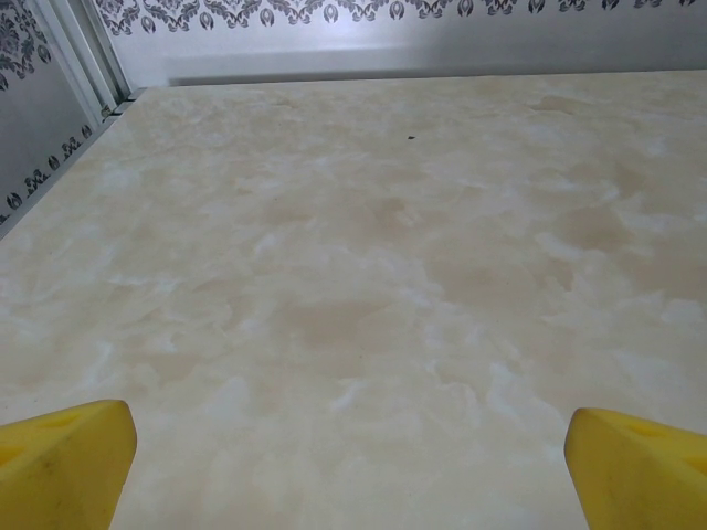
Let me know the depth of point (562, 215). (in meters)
0.241
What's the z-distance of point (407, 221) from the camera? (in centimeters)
24.8
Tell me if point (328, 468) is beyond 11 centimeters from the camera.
Yes
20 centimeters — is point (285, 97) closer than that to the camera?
No
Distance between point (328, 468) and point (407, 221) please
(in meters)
0.141
